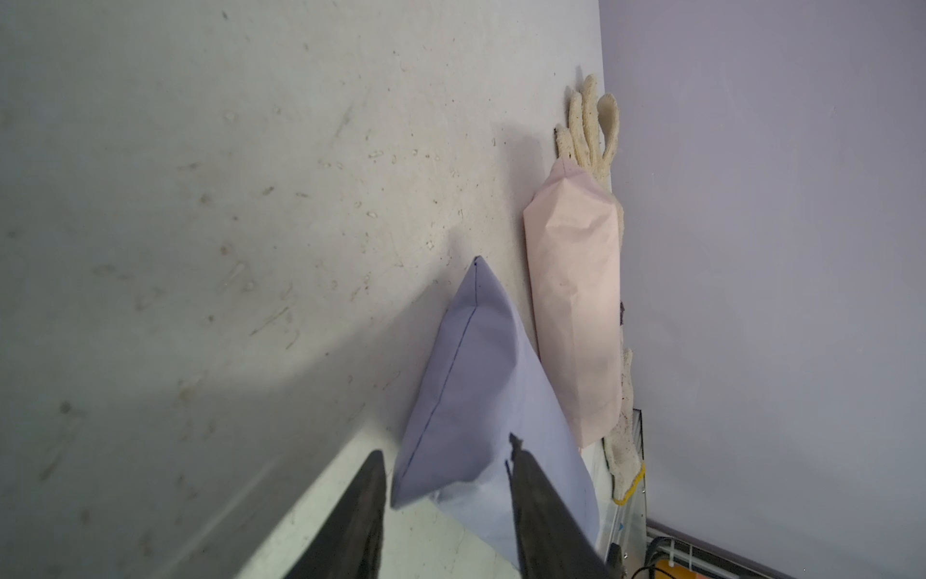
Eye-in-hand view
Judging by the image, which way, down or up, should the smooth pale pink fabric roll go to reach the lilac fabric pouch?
down
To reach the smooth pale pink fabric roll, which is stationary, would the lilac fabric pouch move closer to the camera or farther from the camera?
farther
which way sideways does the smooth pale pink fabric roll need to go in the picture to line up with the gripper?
left
